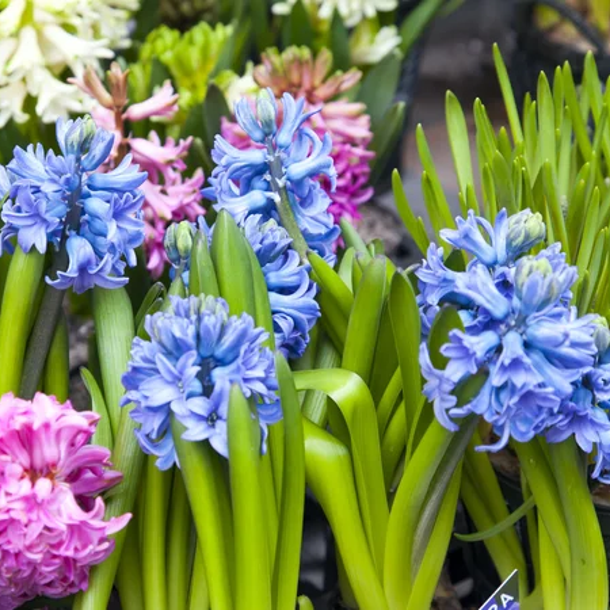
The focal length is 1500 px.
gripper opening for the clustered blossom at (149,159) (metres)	0.057
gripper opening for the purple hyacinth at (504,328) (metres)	0.074
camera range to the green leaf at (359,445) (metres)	0.712
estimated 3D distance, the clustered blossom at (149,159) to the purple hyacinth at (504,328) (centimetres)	33.4
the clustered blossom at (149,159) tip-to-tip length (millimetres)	130
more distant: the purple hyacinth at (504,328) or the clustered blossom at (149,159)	clustered blossom
